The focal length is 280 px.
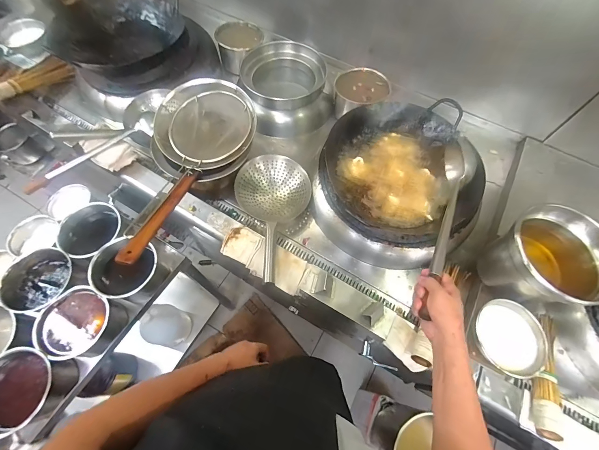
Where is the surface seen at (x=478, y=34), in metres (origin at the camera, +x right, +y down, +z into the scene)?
(0.662, -0.705, 1.048)

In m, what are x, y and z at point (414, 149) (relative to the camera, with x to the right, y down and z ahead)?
(0.348, -0.227, 0.853)

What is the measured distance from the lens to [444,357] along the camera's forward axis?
1.460 feet

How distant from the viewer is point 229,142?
0.835 meters

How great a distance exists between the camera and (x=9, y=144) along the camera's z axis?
4.700ft

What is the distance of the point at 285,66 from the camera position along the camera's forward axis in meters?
1.093

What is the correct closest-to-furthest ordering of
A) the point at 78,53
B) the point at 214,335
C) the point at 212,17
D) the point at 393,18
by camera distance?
1. the point at 78,53
2. the point at 393,18
3. the point at 212,17
4. the point at 214,335

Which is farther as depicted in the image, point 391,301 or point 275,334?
point 275,334

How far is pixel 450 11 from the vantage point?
104.3 centimetres

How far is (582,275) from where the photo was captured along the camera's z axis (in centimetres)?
68.0

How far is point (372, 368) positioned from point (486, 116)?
49.80 inches

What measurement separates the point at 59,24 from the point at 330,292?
1.328m

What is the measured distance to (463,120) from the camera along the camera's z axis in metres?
1.146

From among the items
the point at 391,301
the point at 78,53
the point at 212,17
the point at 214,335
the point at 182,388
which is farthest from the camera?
the point at 214,335

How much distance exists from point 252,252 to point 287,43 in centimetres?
81.9

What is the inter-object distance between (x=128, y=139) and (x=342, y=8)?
0.997 metres

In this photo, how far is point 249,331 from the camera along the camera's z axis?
4.922 feet

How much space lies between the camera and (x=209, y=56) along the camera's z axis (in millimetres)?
1161

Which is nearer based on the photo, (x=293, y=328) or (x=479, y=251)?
(x=479, y=251)

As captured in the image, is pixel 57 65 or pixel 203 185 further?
pixel 57 65

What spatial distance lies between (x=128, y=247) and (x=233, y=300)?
1.072 meters

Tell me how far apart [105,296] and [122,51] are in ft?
3.146

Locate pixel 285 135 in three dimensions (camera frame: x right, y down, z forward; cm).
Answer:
(-5.3, -35.1, 111.1)
